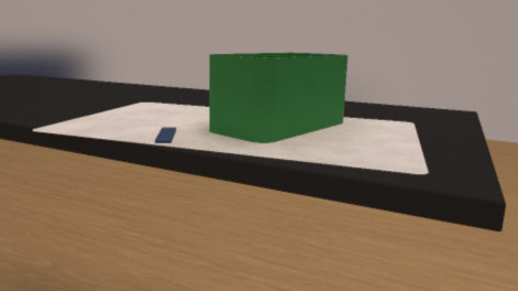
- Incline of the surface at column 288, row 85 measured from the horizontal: 90 degrees
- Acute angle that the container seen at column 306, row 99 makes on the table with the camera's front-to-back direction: 39 degrees
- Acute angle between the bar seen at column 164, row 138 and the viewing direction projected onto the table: 6 degrees
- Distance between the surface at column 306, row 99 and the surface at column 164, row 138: 8.4 inches
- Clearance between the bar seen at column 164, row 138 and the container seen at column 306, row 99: 1.9 inches
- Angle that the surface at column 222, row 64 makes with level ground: 90 degrees
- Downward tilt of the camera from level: 14 degrees
